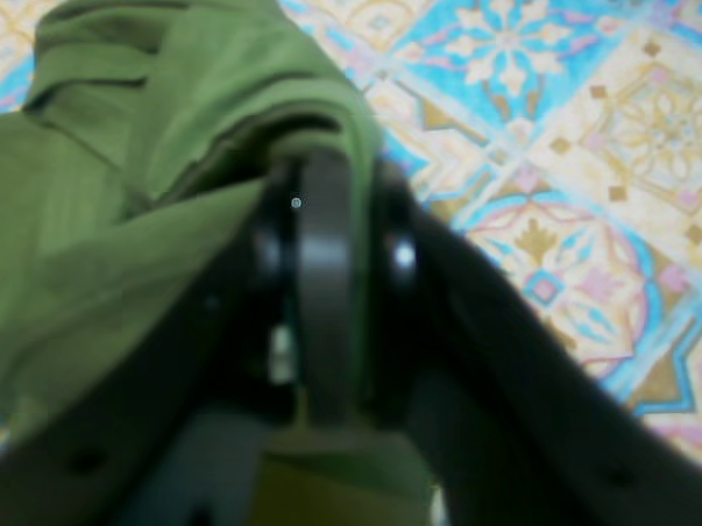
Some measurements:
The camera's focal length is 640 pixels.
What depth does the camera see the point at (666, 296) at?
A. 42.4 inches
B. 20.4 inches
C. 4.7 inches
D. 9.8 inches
D. 9.8 inches

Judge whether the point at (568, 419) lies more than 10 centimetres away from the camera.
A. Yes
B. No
B. No

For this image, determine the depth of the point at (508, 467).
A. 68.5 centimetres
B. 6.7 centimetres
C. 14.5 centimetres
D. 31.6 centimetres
B. 6.7 centimetres

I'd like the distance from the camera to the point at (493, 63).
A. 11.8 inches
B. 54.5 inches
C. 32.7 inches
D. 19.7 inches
A. 11.8 inches

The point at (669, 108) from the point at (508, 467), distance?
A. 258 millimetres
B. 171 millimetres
A. 258 millimetres

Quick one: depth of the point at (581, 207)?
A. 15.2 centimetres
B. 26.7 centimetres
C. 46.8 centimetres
B. 26.7 centimetres

